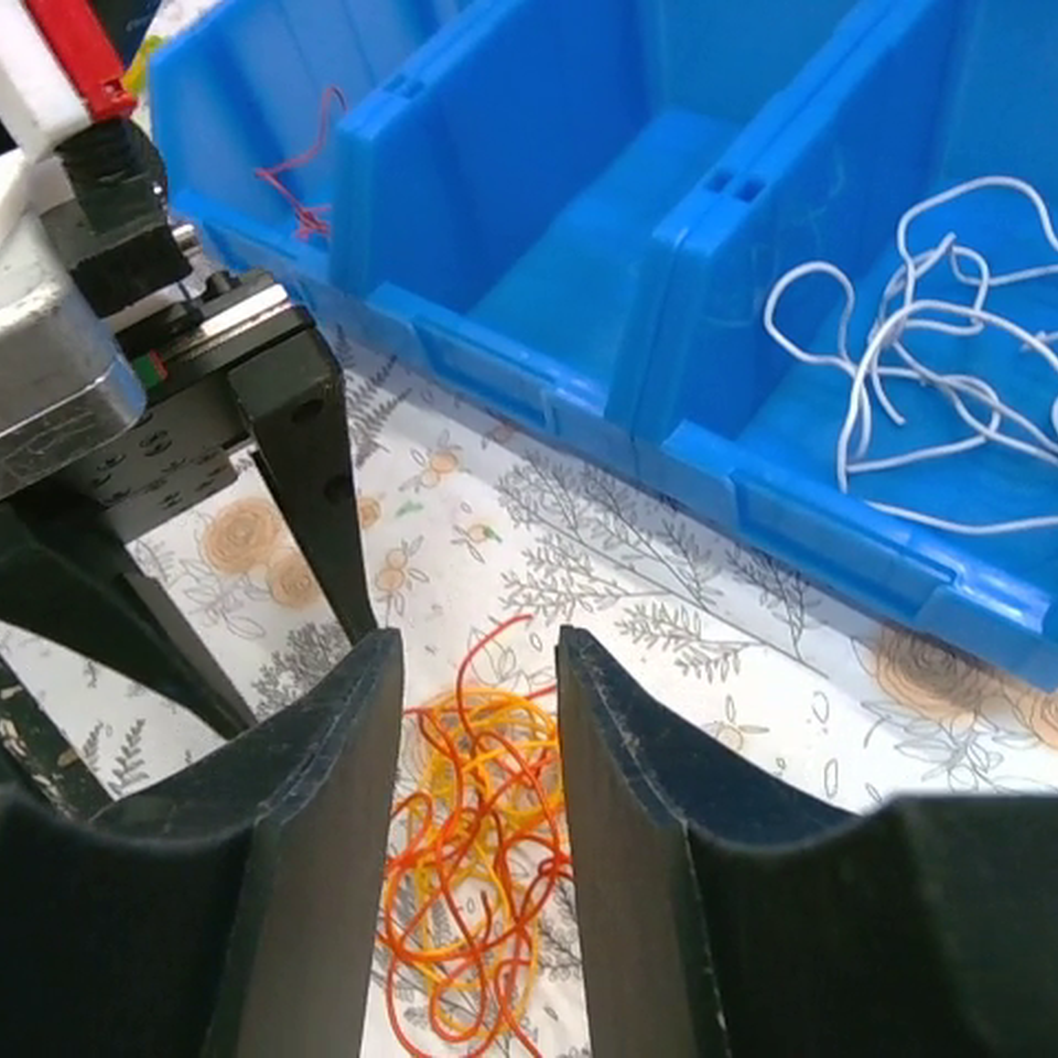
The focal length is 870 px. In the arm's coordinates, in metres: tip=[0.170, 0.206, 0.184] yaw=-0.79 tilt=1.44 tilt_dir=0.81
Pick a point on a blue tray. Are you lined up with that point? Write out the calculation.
Blue tray: at (576, 188)
Going straight down, the gripper lands at: (608, 862)
Gap right in the image: about 0.011 m (measured parallel to the ground, though from here the point appears left of the landing spot)
Gap up in the image: about 0.331 m
Image right, in the arm's axes = (cos(yaw), sin(yaw)) = (cos(-0.79), sin(-0.79)) = (0.704, -0.710)
Image up, in the arm's axes = (-sin(yaw), cos(yaw)) = (0.710, 0.704)
Move = gap right * image right + gap up * image up = 0.011 * (0.704, -0.710) + 0.331 * (0.710, 0.704) = (0.243, 0.225) m
New position = tip + move = (0.170, 0.206) + (0.243, 0.225) = (0.413, 0.431) m
Distance to move = sqrt(0.243^2 + 0.225^2) = 0.331 m
Lined up (within 0.02 m)? 0.331 >= 0.02, so no
